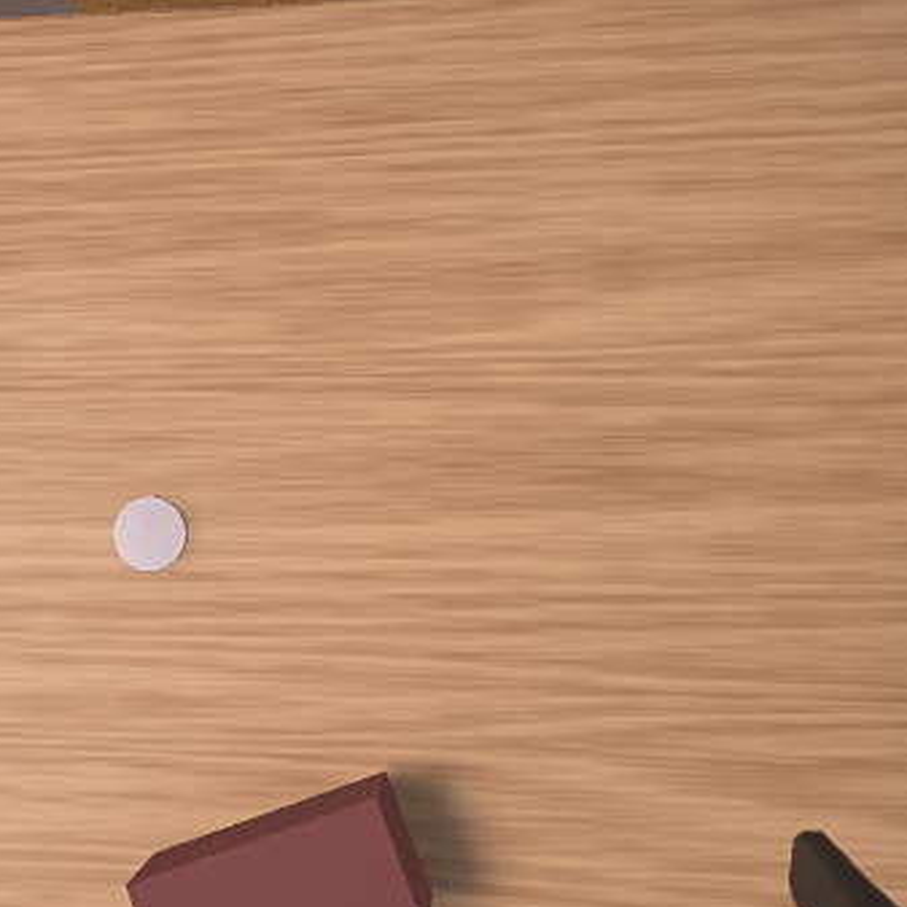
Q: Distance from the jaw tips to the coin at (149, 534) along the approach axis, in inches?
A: 7.8 in
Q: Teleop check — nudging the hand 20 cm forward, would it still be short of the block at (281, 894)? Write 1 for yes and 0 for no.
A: 0
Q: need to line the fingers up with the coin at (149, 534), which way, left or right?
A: left
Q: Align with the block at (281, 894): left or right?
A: left
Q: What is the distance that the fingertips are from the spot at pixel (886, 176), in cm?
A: 25.7 cm
